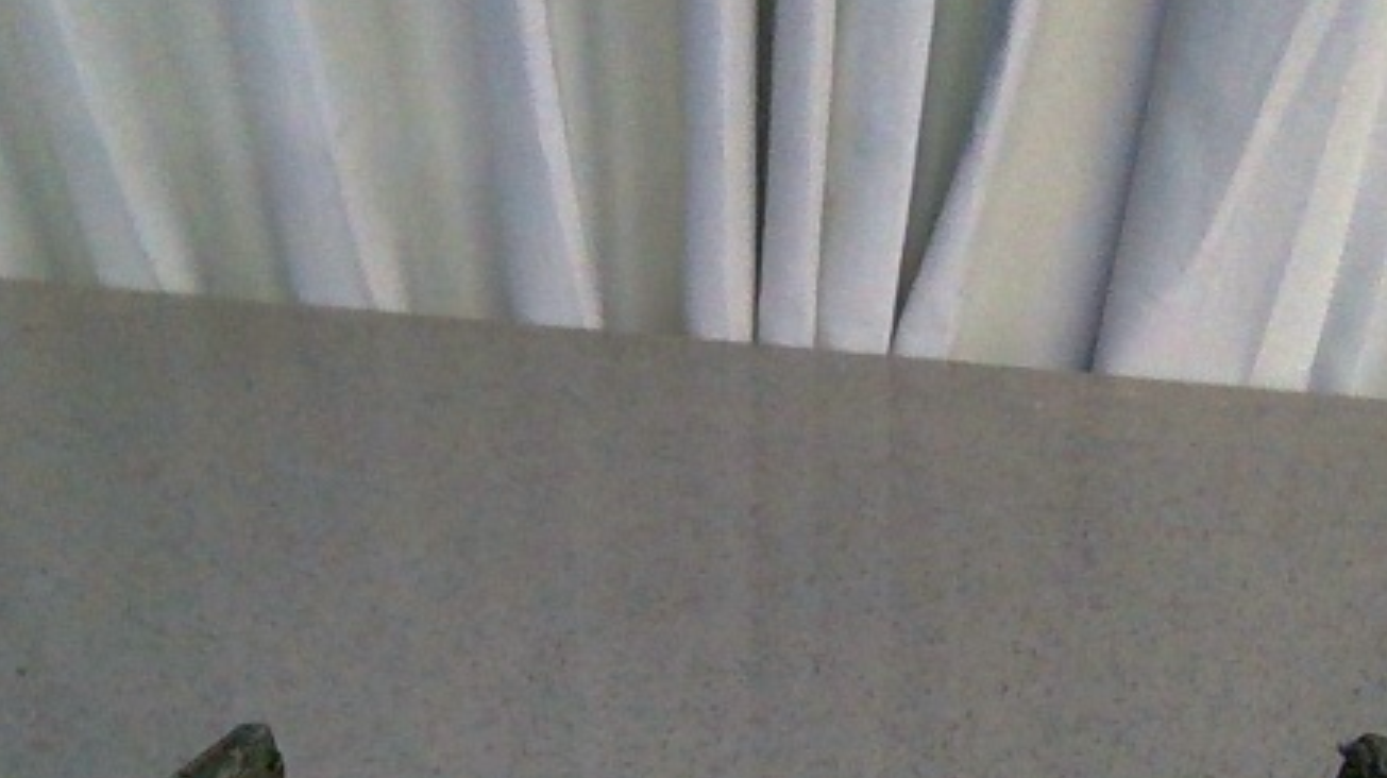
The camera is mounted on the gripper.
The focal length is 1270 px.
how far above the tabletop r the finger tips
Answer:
roughly 228 millimetres
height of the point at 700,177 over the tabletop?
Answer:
roughly 93 millimetres
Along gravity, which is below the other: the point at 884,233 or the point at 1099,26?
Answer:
the point at 884,233
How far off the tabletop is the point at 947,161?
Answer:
roughly 108 millimetres
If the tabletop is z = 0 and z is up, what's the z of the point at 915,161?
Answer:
roughly 107 millimetres
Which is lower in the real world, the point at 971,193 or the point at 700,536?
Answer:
the point at 700,536
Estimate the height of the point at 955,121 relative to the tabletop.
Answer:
roughly 128 millimetres
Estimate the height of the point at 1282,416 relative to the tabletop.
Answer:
roughly 0 millimetres
